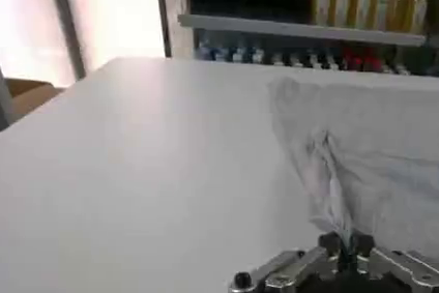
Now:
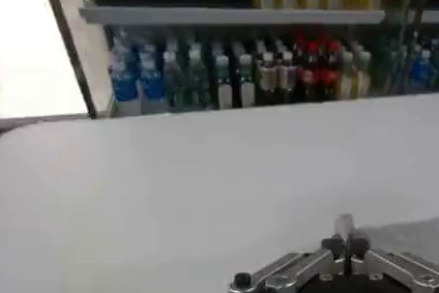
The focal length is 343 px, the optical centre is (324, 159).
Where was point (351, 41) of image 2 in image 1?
[396, 63]
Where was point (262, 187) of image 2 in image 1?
[257, 99]
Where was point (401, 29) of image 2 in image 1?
[438, 51]
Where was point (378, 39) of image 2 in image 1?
[419, 61]
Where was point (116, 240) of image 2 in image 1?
[163, 104]
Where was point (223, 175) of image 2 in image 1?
[235, 91]
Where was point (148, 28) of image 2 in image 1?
[226, 37]
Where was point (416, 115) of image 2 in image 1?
[392, 85]
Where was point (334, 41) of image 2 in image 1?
[379, 61]
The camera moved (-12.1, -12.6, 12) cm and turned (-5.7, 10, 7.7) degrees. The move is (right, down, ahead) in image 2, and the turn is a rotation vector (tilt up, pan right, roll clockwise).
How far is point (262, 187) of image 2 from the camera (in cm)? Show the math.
Same point in image 1: (257, 99)
Lens distortion: small
With the camera's turn undone = (257, 99) rotated by (5.7, -10, -7.7) degrees = (179, 73)
Disparity in y = 73 - 187 = -114 px
Pixels from centre = 73 - 159 = -86 px
Depth = (focal length * move down - pixels from centre * move ahead) / disparity = (343 * (-12.6) - (-86) * 12) / (-114) = (-4321.8 - (-1032)) / (-114) = -3289.8 / (-114) = 28.9 cm
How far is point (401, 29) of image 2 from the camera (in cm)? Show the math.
Same point in image 1: (438, 51)
Lens distortion: small
With the camera's turn undone = (438, 51) rotated by (5.7, -10, -7.7) degrees = (360, 7)
Disparity in x = 360 - 401 = -41 px
Pixels from centre = 360 - 324 = 36 px
Depth = (focal length * move right - pixels from centre * move ahead) / disparity = (343 * (-12.1) - 36 * 12) / (-41) = (-4150.3 - 432) / (-41) = -4582.3 / (-41) = 111.8 cm
